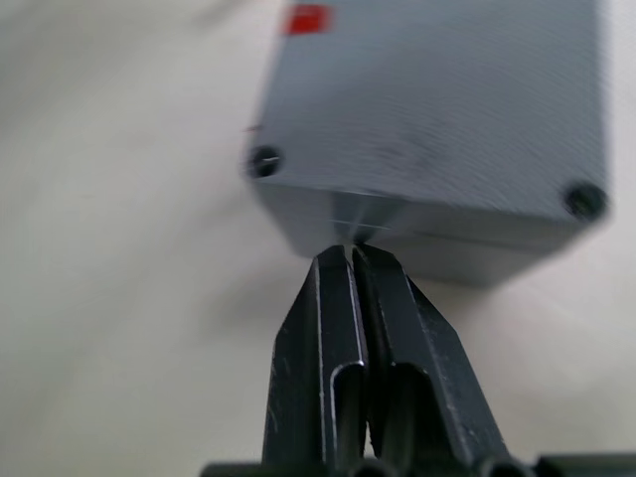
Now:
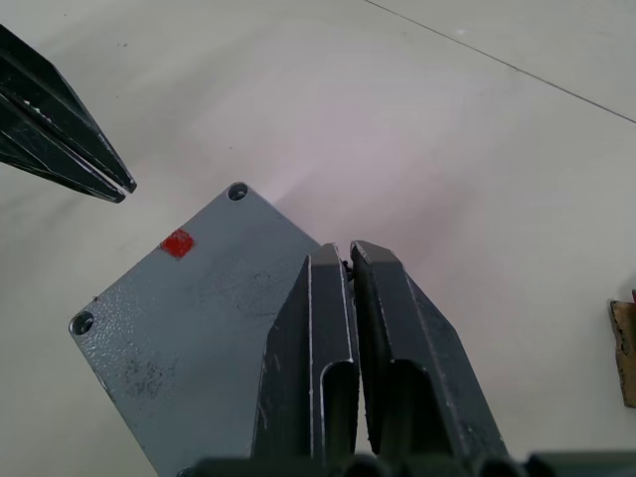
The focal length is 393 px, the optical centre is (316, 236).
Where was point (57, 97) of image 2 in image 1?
moved
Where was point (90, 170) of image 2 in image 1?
out of view
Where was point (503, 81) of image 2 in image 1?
out of view
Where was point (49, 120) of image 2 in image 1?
out of view
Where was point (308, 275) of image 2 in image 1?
on the gripper
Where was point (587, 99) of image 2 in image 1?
out of view
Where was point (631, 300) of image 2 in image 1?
out of view
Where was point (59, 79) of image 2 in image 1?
out of view
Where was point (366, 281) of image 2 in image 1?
on the gripper
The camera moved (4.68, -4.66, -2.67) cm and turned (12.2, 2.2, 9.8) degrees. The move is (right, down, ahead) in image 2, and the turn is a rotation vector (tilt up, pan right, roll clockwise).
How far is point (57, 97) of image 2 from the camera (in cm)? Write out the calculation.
In image 1: it moved, so can't triangulate
Depth by eye ≈ 11.6 cm
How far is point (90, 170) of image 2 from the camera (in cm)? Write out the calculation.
In image 1: out of view, so can't triangulate
Depth by eye ≈ 11.6 cm
